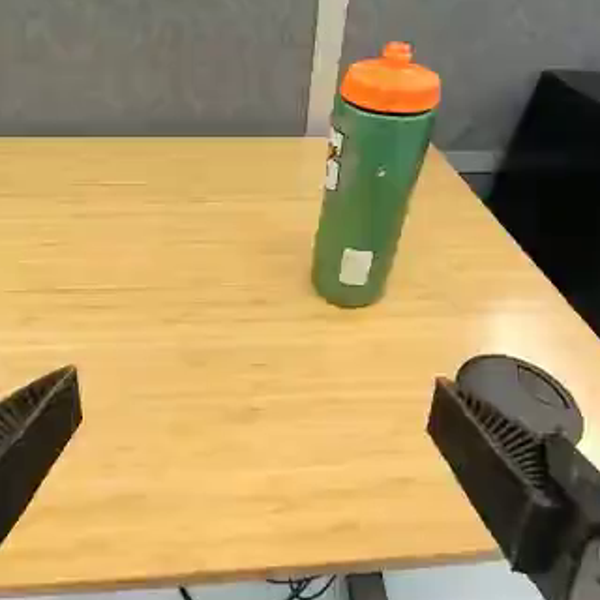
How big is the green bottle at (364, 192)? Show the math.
True size ≈ 21.0 cm
Edge pixels: (338, 305), (400, 44)
Size in the image = sqrt((400 - 338)^2 + (305 - 44)^2) = 268 px
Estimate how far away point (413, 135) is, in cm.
30.9
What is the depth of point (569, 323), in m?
0.40
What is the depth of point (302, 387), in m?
0.34
